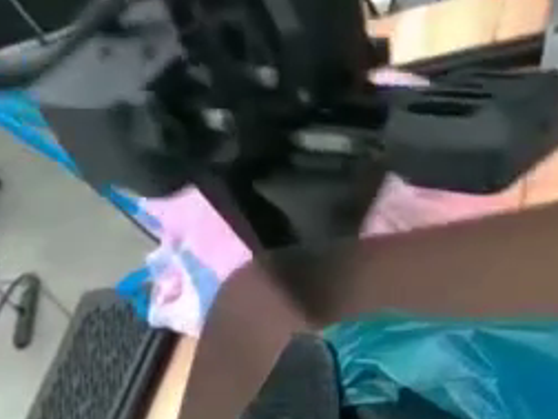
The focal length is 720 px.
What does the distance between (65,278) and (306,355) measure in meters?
2.301

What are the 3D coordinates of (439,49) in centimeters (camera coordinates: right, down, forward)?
(14.8, -14.6, 66.9)

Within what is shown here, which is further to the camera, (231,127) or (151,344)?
(151,344)

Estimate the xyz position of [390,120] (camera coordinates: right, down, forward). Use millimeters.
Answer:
(32, -25, 205)

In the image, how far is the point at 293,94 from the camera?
0.709 feet

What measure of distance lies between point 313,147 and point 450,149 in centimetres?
5.0

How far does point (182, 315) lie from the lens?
1.678 ft

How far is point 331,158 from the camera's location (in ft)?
0.739

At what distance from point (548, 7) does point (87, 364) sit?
0.710 metres

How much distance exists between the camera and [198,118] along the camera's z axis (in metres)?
0.205

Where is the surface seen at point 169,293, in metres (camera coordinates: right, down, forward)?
(-0.082, 0.063, 0.532)

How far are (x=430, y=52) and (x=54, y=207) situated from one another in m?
2.194

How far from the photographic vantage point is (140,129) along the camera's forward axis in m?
0.194

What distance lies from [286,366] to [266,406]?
0.014 m

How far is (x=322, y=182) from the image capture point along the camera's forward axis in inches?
9.22

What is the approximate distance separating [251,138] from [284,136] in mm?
12

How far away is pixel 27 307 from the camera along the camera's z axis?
224.4 cm

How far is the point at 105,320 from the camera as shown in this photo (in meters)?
1.012

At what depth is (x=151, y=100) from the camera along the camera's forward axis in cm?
19.2
